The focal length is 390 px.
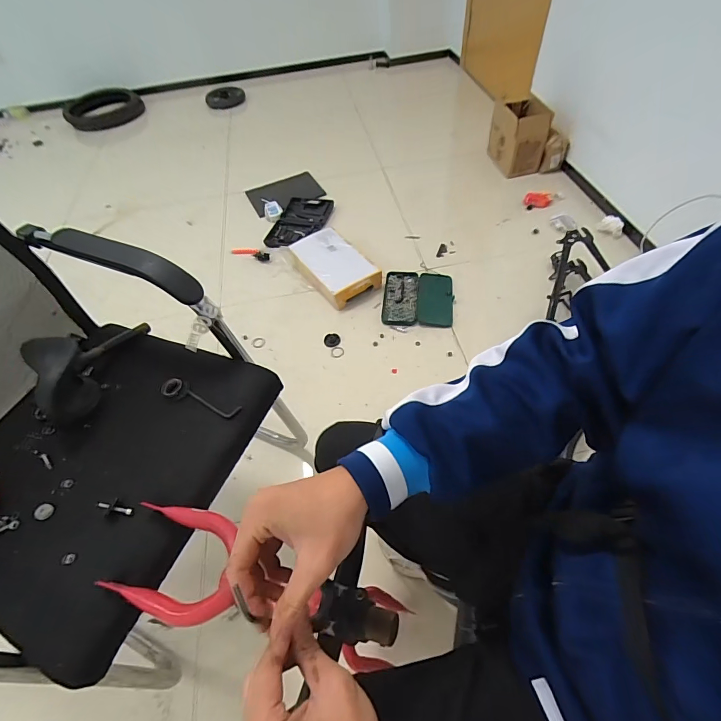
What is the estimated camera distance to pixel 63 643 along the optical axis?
1.566ft

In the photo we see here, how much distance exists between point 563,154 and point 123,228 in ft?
6.39

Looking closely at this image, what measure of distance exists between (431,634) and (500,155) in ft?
6.04

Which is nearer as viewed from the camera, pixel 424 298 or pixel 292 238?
pixel 424 298

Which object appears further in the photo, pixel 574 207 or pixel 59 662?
pixel 574 207

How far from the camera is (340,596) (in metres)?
0.33

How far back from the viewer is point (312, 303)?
140.6 centimetres

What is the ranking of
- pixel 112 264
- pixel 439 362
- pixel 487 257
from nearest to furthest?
1. pixel 112 264
2. pixel 439 362
3. pixel 487 257

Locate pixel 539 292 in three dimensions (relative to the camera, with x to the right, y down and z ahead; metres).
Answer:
(0.646, -0.246, 1.399)

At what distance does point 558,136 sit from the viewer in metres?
1.64

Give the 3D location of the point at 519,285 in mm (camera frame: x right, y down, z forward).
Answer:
(588, -276, 1434)

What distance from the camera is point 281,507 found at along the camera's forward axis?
0.918 feet

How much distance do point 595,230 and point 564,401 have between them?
5.099ft

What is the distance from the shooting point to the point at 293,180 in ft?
5.88

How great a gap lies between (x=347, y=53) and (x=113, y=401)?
2.54m

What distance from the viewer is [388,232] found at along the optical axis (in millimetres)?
1588

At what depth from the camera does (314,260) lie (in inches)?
56.20

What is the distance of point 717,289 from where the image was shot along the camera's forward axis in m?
0.21

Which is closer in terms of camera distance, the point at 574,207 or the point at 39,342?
the point at 39,342

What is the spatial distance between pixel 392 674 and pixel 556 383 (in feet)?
1.21

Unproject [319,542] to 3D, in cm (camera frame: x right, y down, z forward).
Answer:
(-2.9, 12.9, 27.6)

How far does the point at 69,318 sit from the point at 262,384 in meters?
0.44

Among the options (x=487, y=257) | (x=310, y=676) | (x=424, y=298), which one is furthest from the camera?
(x=487, y=257)
